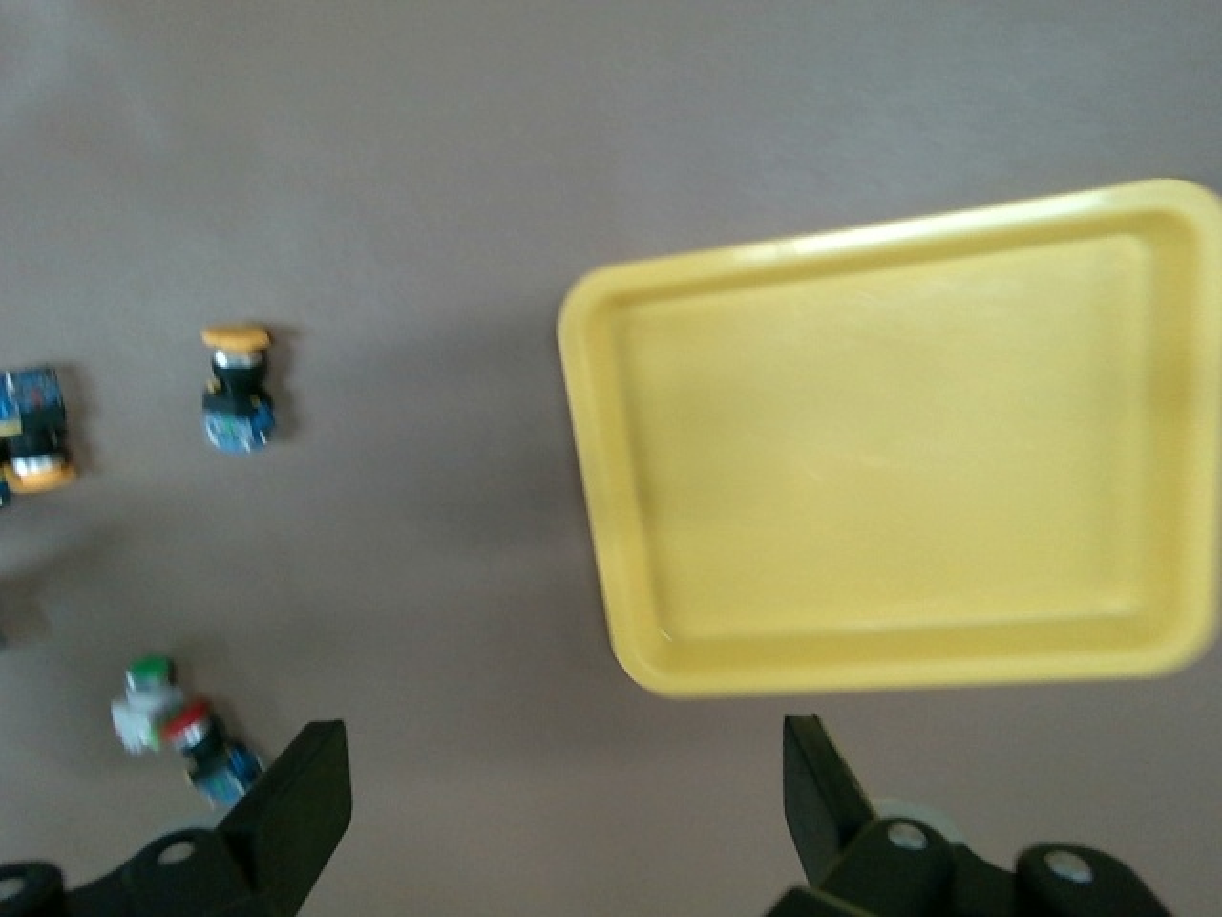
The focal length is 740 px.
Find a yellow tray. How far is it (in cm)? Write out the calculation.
Pixel: (898, 453)
Edge pixels: (882, 225), (954, 682)
Size in pixels = √((954 - 882)² + (682 - 225)²) = 463 px
Actual size ≈ 26.3 cm
Distance = focal length × actual size / size in pixels = 740 × 26.3 / 463 = 42.0 cm
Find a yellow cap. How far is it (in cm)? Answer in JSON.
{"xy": [235, 339], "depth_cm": 45.4}
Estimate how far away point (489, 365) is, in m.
0.453
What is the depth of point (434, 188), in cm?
42.8
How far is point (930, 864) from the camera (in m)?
0.098
